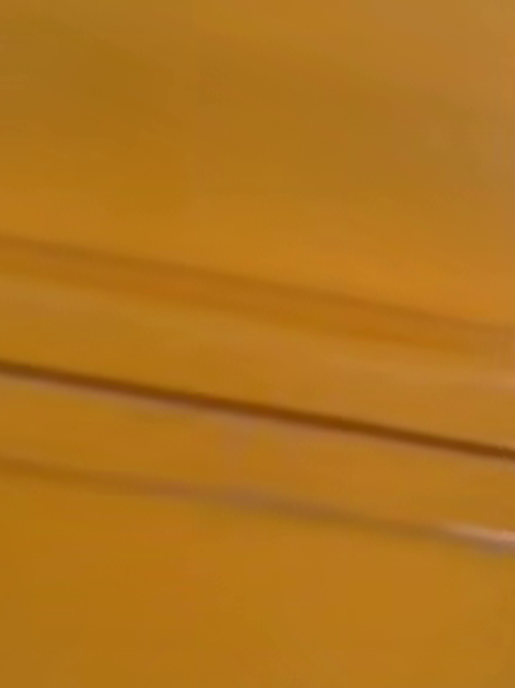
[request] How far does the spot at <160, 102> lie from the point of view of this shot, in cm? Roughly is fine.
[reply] approx. 22 cm
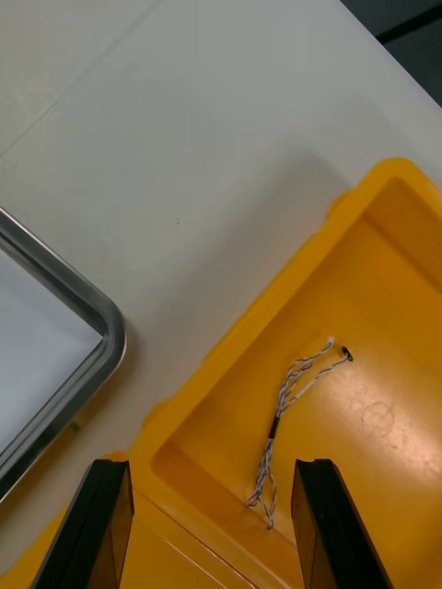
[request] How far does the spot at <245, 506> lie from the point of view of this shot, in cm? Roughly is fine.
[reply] approx. 31 cm
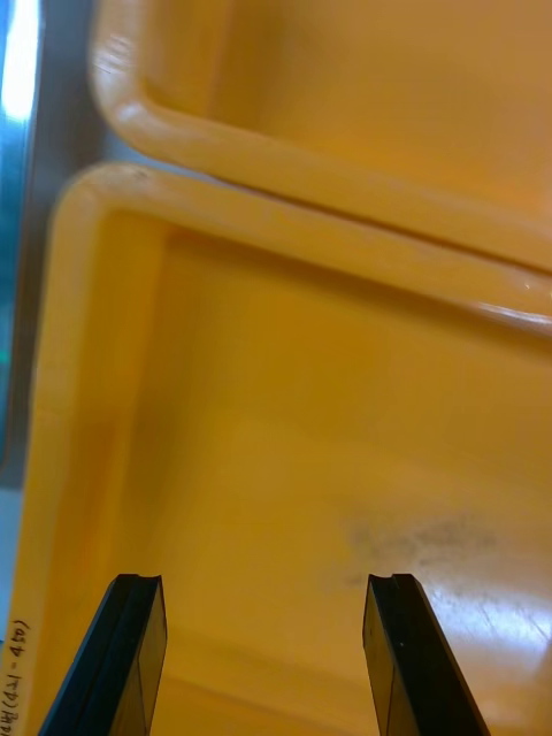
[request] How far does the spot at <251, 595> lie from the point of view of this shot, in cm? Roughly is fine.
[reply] approx. 26 cm
